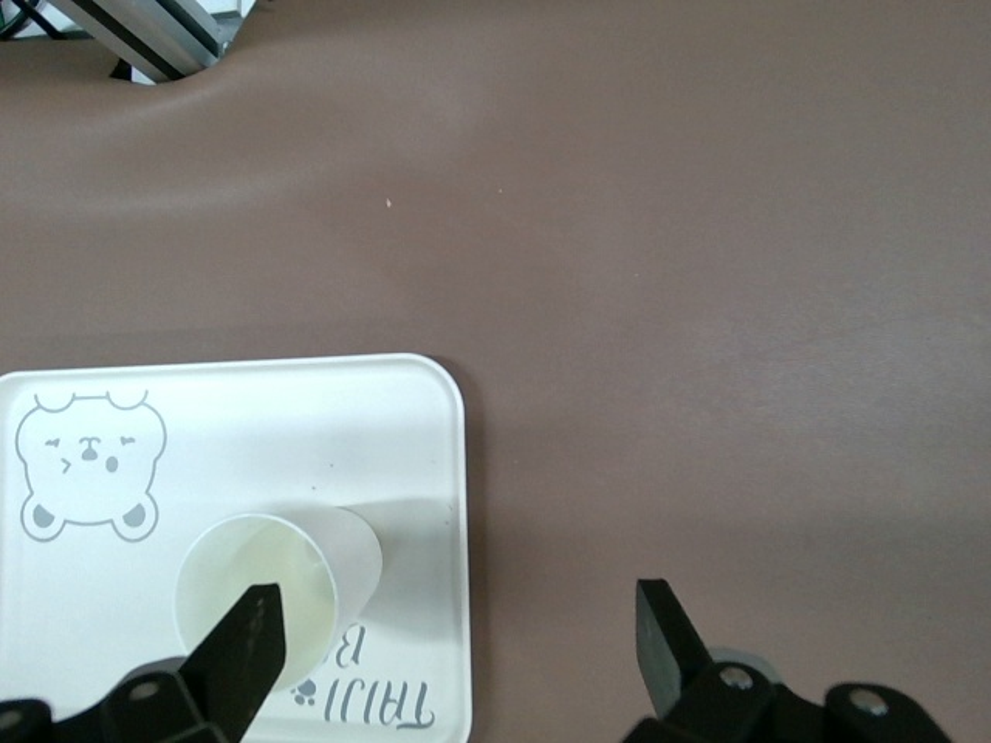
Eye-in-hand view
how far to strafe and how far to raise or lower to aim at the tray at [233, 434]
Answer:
14.2 cm left, 0.3 cm up
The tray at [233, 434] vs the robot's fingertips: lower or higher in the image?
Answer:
higher
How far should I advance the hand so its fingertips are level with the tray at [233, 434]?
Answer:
18.6 cm
